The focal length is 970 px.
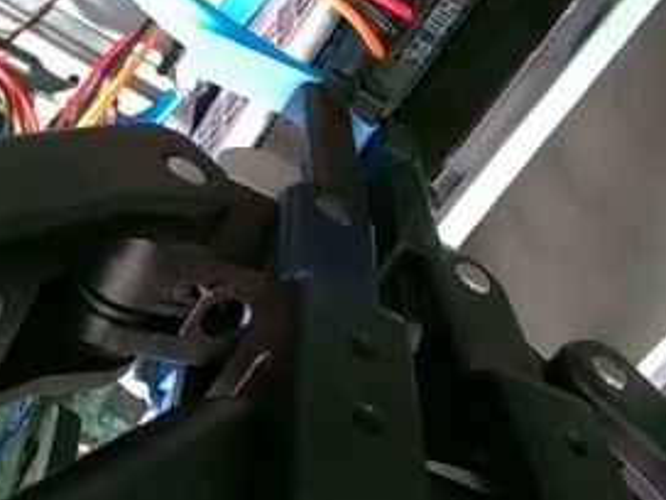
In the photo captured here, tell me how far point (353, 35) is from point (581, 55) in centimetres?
3.6

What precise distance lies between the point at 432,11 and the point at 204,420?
0.265ft

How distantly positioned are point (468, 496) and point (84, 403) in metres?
0.28

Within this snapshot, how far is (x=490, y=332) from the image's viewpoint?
0.12 m

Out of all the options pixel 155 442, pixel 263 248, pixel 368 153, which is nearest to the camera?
pixel 155 442

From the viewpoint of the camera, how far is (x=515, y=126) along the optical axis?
0.16 metres

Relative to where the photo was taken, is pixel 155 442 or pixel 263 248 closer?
pixel 155 442

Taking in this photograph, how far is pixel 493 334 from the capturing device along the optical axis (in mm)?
116

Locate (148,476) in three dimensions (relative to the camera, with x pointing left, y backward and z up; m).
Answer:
(0.015, -0.078, -0.018)

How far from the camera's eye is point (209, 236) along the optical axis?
0.11 metres

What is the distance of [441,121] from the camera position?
16.0cm

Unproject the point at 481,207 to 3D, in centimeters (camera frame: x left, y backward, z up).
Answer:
(-2.5, -16.7, 0.7)

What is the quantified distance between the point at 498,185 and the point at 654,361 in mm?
40

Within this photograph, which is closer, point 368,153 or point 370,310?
point 370,310

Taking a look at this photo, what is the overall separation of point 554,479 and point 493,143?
8.4cm

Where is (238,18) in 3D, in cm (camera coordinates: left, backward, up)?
(2.2, -22.5, 5.4)

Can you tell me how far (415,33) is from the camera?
145 millimetres

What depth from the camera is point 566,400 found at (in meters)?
0.10

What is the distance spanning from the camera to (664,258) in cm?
21.5

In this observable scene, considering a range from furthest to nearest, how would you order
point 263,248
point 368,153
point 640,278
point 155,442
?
1. point 640,278
2. point 368,153
3. point 263,248
4. point 155,442

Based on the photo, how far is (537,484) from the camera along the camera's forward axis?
0.09 m

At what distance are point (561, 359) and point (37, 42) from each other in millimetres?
233
